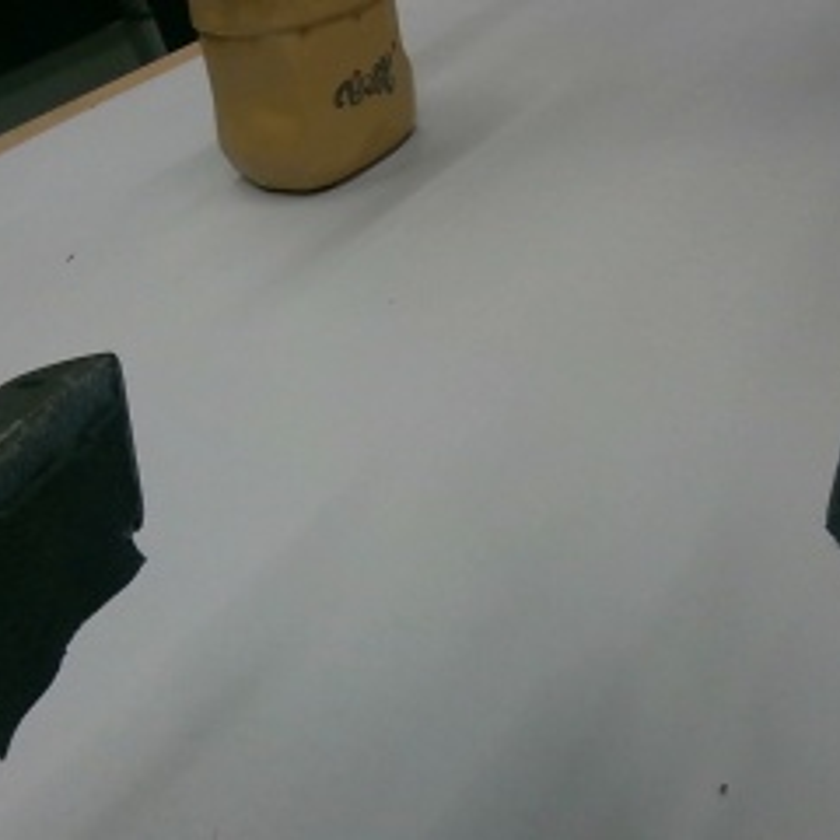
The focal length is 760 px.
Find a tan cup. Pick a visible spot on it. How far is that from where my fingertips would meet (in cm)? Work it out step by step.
Where the fingertips would meet: pixel (498, 433), depth ≈ 11.2 cm
Tan cup: pixel (302, 57), depth ≈ 27.1 cm
Ahead = object depth - fingertip depth = 27.1 - 11.2 = 15.9 cm
Right of the fingertips ≈ -5.6 cm
Down from the fingertips ≈ -13.2 cm
Total distance = √(ahead² + right² + down²) = √(15.9² + (-5.6)² + (-13.2)²) = 21.4 cm
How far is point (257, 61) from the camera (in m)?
0.273
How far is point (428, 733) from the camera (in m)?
0.139
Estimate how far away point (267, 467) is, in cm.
19.7
